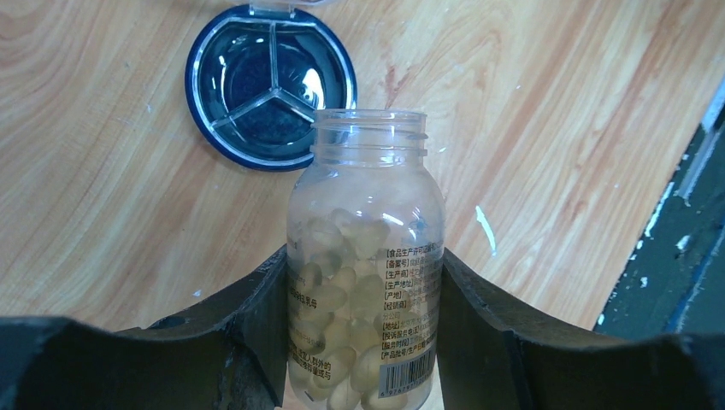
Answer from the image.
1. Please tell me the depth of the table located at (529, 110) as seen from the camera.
approx. 0.22m
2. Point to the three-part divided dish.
(249, 73)
